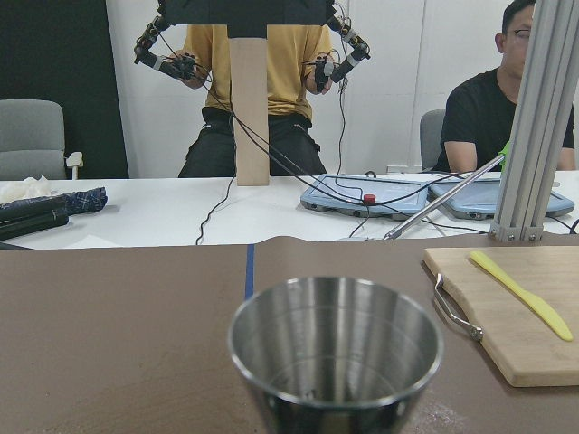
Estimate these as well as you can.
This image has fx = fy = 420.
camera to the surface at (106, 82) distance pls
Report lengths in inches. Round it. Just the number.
85
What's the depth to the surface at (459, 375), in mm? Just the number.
375
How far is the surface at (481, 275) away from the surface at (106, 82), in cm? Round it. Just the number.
216
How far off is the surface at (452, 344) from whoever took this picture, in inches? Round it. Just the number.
16
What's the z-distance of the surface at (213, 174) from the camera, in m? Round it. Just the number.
1.37
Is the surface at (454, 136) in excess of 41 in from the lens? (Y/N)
Y.
